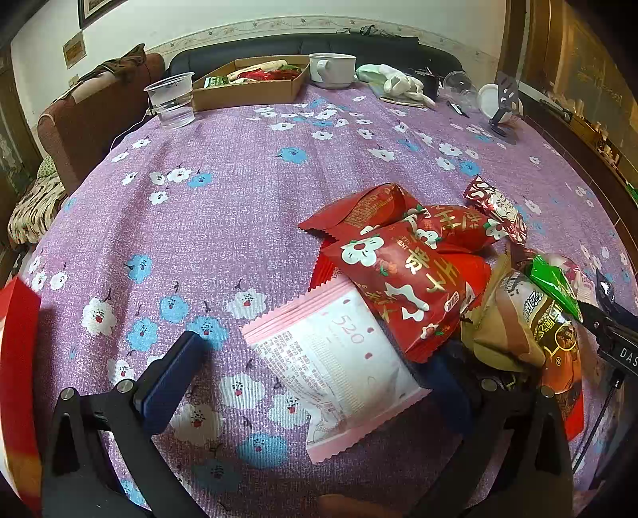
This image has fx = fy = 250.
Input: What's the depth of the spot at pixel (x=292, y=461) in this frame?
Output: 0.078 metres.
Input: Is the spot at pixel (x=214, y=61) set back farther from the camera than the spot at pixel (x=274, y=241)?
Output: Yep.
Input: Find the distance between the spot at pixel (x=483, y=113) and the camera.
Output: 0.339 metres.
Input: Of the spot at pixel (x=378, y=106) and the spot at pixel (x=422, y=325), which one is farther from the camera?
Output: The spot at pixel (x=378, y=106).
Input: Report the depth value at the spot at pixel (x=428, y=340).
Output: 0.078 metres.
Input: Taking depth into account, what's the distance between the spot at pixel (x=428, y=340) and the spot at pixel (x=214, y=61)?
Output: 1.554 metres.
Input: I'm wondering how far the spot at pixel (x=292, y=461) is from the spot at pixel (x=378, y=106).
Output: 0.382 metres.
